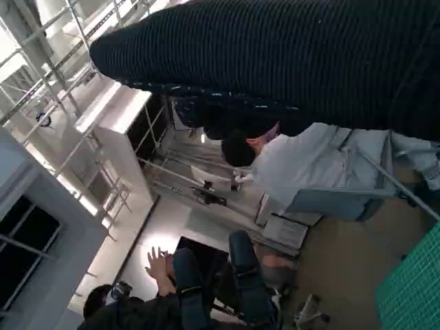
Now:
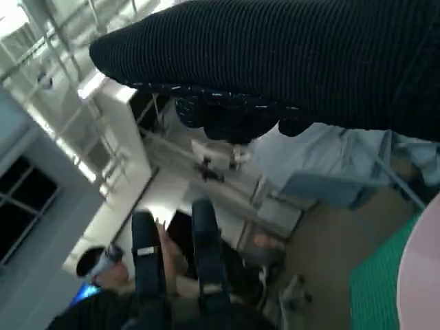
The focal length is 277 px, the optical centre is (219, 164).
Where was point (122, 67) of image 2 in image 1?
on the gripper
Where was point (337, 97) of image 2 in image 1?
on the gripper
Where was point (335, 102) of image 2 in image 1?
on the gripper
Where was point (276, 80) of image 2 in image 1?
on the gripper
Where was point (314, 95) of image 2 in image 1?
on the gripper
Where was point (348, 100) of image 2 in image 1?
on the gripper
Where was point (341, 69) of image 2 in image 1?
on the gripper
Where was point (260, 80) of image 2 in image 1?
on the gripper
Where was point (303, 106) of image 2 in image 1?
on the gripper
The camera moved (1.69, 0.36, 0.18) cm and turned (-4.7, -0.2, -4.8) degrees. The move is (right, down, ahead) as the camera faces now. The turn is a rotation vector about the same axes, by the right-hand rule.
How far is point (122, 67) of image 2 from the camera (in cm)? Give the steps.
Match in image 1: it moves with the camera, so can't triangulate
Estimated depth ≈ 8.0 cm
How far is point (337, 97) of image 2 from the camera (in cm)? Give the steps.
Match in image 1: it moves with the camera, so can't triangulate
Estimated depth ≈ 6.5 cm
